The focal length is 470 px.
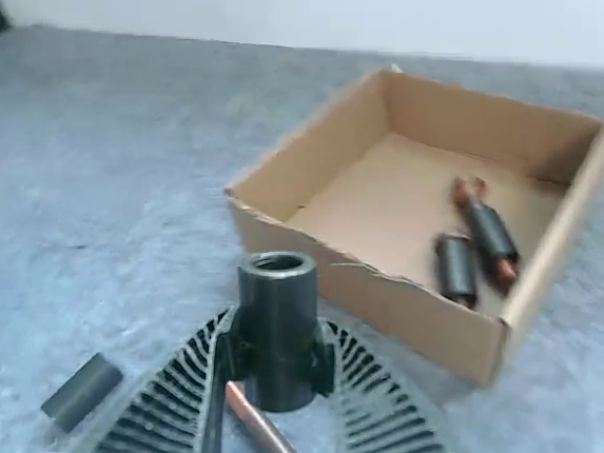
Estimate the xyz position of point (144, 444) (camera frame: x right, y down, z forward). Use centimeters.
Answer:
(-2.6, 3.6, 7.9)

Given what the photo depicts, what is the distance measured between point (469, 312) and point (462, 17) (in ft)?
1.013

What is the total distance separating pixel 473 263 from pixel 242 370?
16.4cm

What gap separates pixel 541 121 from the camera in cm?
27.6

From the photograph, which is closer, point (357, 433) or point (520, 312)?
point (357, 433)

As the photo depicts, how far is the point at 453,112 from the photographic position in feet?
1.013

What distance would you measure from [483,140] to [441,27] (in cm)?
15.6

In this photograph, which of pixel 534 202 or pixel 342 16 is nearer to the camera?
pixel 534 202

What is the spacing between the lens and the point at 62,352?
0.827ft

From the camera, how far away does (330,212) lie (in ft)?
0.990

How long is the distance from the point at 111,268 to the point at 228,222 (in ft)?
0.251

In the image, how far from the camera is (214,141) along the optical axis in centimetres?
38.4

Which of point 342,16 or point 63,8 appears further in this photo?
point 63,8

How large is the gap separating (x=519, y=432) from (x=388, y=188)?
164mm

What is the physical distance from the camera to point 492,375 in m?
0.200

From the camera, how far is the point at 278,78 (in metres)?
0.446

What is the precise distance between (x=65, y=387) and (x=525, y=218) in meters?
0.257

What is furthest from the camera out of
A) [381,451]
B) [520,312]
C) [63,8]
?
[63,8]

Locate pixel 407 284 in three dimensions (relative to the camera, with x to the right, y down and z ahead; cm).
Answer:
(4.3, 2.4, 19.4)

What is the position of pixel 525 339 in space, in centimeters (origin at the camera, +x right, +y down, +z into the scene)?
(10.5, 5.3, 22.3)

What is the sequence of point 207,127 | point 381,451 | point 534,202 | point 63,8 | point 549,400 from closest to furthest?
1. point 381,451
2. point 549,400
3. point 534,202
4. point 207,127
5. point 63,8

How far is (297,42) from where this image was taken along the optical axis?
485mm

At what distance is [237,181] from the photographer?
253 millimetres
